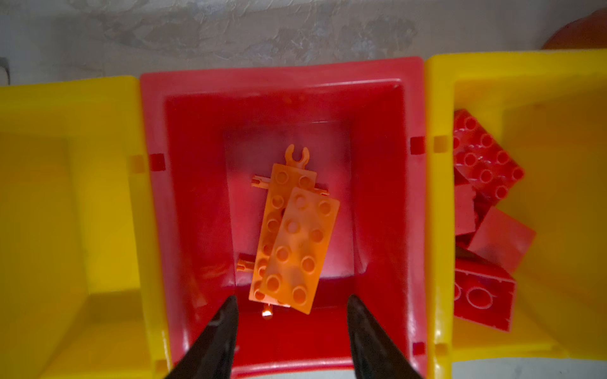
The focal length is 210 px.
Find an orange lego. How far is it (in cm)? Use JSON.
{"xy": [302, 246], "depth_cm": 13.7}
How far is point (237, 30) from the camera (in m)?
0.16
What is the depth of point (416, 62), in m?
0.09
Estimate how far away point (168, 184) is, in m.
0.09
